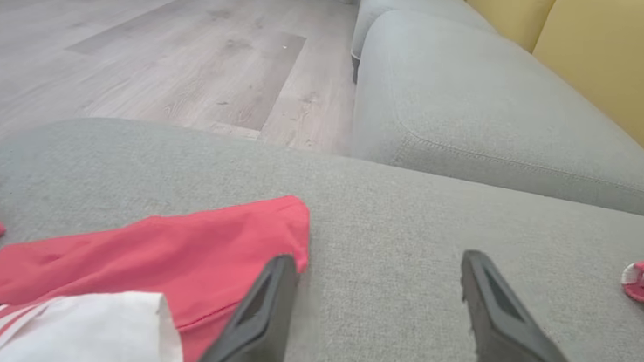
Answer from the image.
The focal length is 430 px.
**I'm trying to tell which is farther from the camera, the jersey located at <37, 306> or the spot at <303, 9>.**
the spot at <303, 9>

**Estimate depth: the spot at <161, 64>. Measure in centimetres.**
163 centimetres

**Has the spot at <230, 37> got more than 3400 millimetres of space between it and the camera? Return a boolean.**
false

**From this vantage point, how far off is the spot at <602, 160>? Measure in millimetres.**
666 millimetres

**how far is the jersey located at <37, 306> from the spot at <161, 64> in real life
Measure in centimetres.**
158 centimetres

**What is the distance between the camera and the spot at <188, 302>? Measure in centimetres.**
21 centimetres

